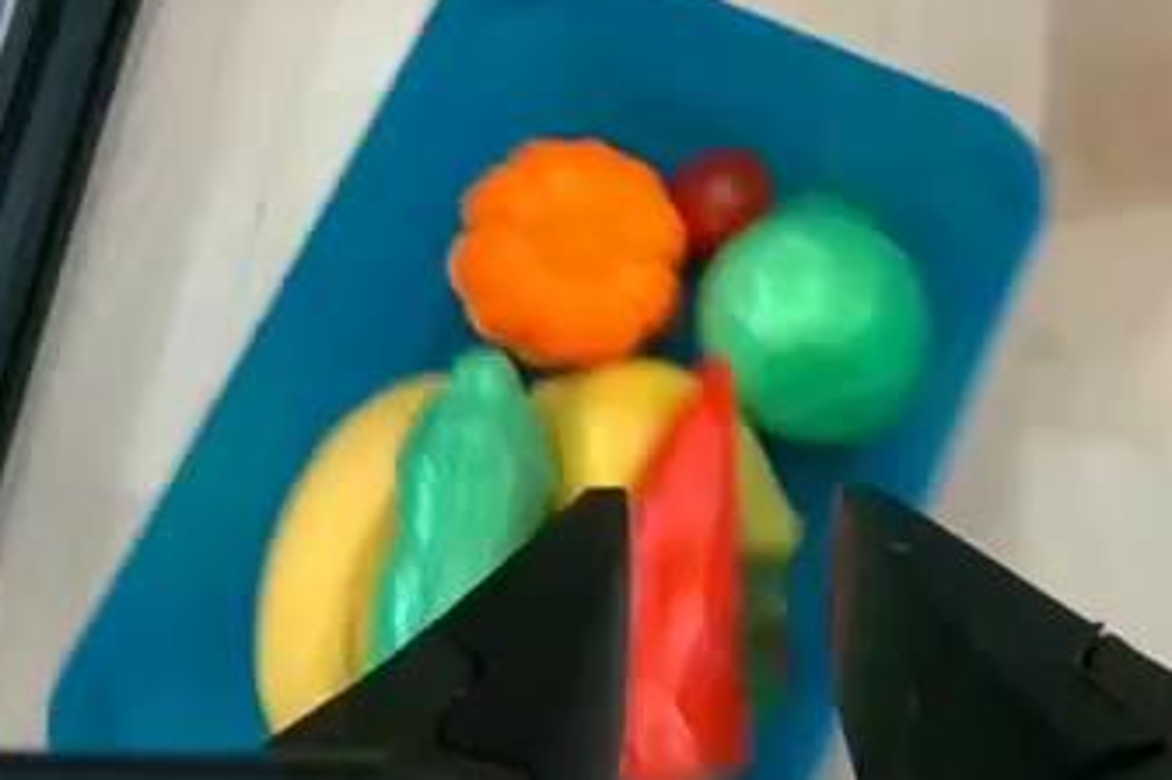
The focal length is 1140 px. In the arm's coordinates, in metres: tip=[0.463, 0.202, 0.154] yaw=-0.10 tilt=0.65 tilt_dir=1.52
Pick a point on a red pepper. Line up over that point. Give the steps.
Red pepper: pixel (690, 624)
Going straight down, the gripper lands at: (713, 604)
Gap right in the image: about -0.004 m
Gap up in the image: about -0.003 m
Image right, in the arm's axes = (cos(yaw), sin(yaw)) = (cos(-0.10), sin(-0.10)) = (0.995, -0.100)
Image up, in the arm's axes = (-sin(yaw), cos(yaw)) = (0.100, 0.995)
Move = gap right * image right + gap up * image up = -0.004 * (0.995, -0.100) + (-0.003) * (0.100, 0.995) = (-0.004, -0.003) m
Goal = tip + move = (0.463, 0.202) + (-0.004, -0.003) = (0.459, 0.199) m
Length of the move = sqrt((-0.004)^2 + (-0.003)^2) = 0.005 m
Already lined up (within 0.02 m)? 0.005 < 0.02, so yes
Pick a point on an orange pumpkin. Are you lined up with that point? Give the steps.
Orange pumpkin: pixel (568, 250)
Going straight down, the gripper lands at: (713, 604)
Gap right in the image: about -0.027 m
Gap up in the image: about 0.074 m
Image right, in the arm's axes = (cos(yaw), sin(yaw)) = (cos(-0.10), sin(-0.10)) = (0.995, -0.100)
Image up, in the arm's axes = (-sin(yaw), cos(yaw)) = (0.100, 0.995)
Move = gap right * image right + gap up * image up = -0.027 * (0.995, -0.100) + 0.074 * (0.100, 0.995) = (-0.019, 0.076) m
Goal = tip + move = (0.463, 0.202) + (-0.019, 0.076) = (0.444, 0.278) m
Length of the move = sqrt((-0.019)^2 + 0.076^2) = 0.078 m
Lined up (within 0.02 m)? 0.078 >= 0.02, so no
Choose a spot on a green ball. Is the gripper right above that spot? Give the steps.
Green ball: pixel (820, 320)
Going straight down, the gripper lands at: (713, 604)
Gap right in the image: about 0.024 m
Gap up in the image: about 0.056 m
Image right, in the arm's axes = (cos(yaw), sin(yaw)) = (cos(-0.10), sin(-0.10)) = (0.995, -0.100)
Image up, in the arm's axes = (-sin(yaw), cos(yaw)) = (0.100, 0.995)
Move = gap right * image right + gap up * image up = 0.024 * (0.995, -0.100) + 0.056 * (0.100, 0.995) = (0.029, 0.053) m
Goal = tip + move = (0.463, 0.202) + (0.029, 0.053) = (0.492, 0.255) m
Length of the move = sqrt(0.029^2 + 0.053^2) = 0.060 m
Lined up (within 0.02 m)? 0.060 >= 0.02, so no
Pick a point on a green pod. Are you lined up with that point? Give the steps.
Green pod: pixel (453, 487)
Going straight down, the gripper lands at: (713, 604)
Gap right in the image: about -0.046 m
Gap up in the image: about 0.021 m
Image right, in the arm's axes = (cos(yaw), sin(yaw)) = (cos(-0.10), sin(-0.10)) = (0.995, -0.100)
Image up, in the arm's axes = (-sin(yaw), cos(yaw)) = (0.100, 0.995)
Move = gap right * image right + gap up * image up = -0.046 * (0.995, -0.100) + 0.021 * (0.100, 0.995) = (-0.044, 0.025) m
Goal = tip + move = (0.463, 0.202) + (-0.044, 0.025) = (0.419, 0.227) m
Length of the move = sqrt((-0.044)^2 + 0.025^2) = 0.051 m
Lined up (within 0.02 m)? 0.051 >= 0.02, so no
